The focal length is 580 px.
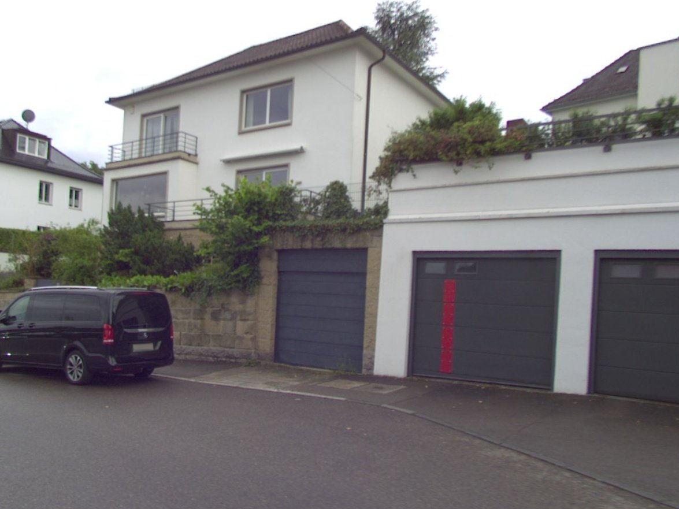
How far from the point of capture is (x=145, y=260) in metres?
17.9

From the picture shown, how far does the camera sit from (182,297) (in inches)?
602

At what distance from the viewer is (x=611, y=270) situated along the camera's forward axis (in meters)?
10.3

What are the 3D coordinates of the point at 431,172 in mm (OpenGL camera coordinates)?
(1835, 1610, -12219)

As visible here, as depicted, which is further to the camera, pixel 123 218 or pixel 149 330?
pixel 123 218

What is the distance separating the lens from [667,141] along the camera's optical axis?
10.3 m

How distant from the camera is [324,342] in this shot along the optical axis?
1315cm

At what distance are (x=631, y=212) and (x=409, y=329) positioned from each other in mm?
4249

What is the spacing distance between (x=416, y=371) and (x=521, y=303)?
2.38 metres

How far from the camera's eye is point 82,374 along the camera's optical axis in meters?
10.4

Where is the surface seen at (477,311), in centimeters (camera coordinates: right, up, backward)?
(257, -105, -1137)

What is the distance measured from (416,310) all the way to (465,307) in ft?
3.22

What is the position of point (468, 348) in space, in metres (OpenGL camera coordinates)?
(2.44, -1.76, -11.38)

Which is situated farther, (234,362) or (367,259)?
(234,362)

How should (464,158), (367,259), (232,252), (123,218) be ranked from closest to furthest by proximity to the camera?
(464,158) < (367,259) < (232,252) < (123,218)

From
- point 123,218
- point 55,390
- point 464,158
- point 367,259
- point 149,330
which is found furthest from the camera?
point 123,218

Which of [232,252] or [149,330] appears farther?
[232,252]

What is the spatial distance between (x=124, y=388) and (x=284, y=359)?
4265 mm

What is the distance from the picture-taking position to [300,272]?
1363cm

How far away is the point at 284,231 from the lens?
13.7 m

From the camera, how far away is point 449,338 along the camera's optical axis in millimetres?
11590

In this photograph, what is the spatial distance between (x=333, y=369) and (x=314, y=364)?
566 mm

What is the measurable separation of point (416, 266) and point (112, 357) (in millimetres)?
6234
